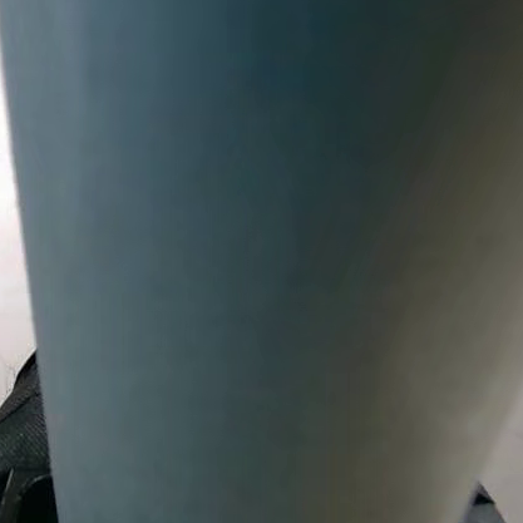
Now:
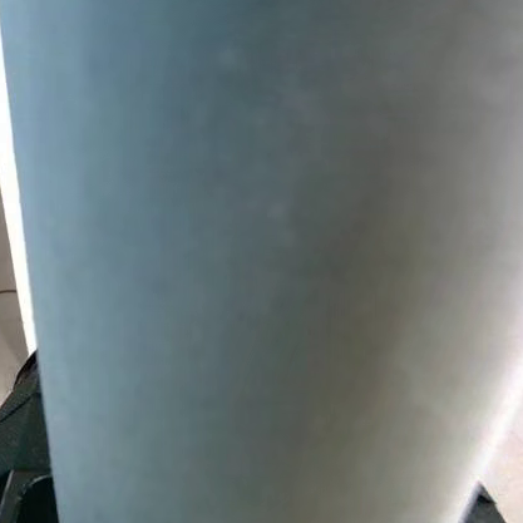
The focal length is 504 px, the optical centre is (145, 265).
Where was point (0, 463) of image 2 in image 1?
on the gripper
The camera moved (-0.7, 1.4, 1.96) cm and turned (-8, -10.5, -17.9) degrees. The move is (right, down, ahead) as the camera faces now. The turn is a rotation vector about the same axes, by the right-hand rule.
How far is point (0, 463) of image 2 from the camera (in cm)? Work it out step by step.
Same point in image 1: it moves with the camera, so can't triangulate
Depth by eye ~ 6.6 cm
